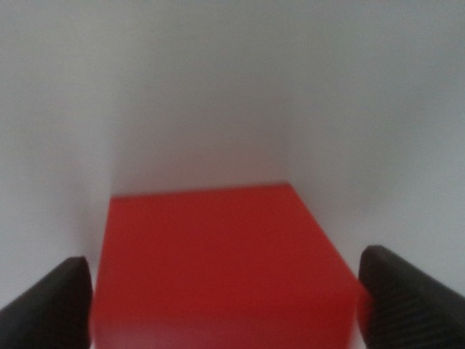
Compute the left/right, up/down and forward/back components of the move to the red cube at <220, 267>, in the hand frame. I need it in cm.
-> 0.4 cm left, 1.4 cm up, 1.4 cm back
